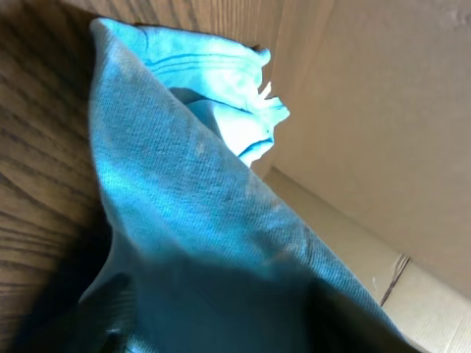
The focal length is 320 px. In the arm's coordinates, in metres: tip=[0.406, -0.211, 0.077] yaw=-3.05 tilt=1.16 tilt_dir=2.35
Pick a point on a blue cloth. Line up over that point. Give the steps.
Blue cloth: pixel (220, 255)
Going straight down, the gripper lands at: (15, 137)
Gap right in the picture ≈ 0.008 m
Gap up in the picture ≈ 0.016 m (measured in the arm's xy plane; from this camera angle, the point appears below the landing spot)
Picture right, in the arm's axes = (cos(yaw), sin(yaw)) = (cos(-3.05), sin(-3.05)) = (-0.996, -0.091)
Picture up, in the arm's axes = (-sin(yaw), cos(yaw)) = (0.091, -0.996)
Move = gap right × picture right + gap up × picture up = 0.008 × (-0.996, -0.091) + 0.016 × (0.091, -0.996) = (-0.007, -0.017) m
New position = tip + move = (0.406, -0.211) + (-0.007, -0.017) = (0.399, -0.228) m
Length of the move = √((-0.007)² + (-0.017)²) = 0.018 m
Lined up before the move (within 0.02 m)? 0.018 < 0.02, so yes
